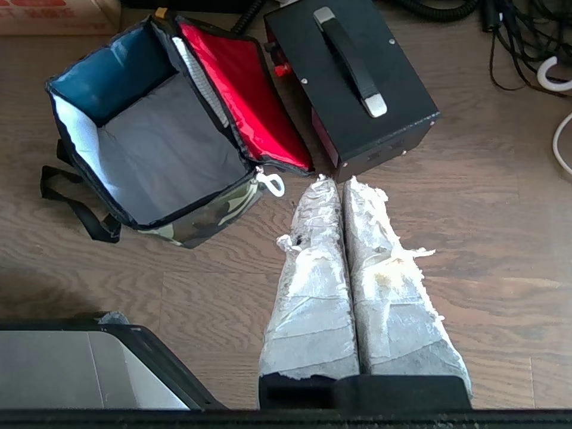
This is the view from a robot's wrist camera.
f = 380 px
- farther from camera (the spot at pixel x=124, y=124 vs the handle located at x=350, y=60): The spot at pixel x=124, y=124
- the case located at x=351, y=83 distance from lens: 0.577 metres
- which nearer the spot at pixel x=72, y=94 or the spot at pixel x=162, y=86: The spot at pixel x=72, y=94
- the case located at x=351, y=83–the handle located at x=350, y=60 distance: 0.033 metres
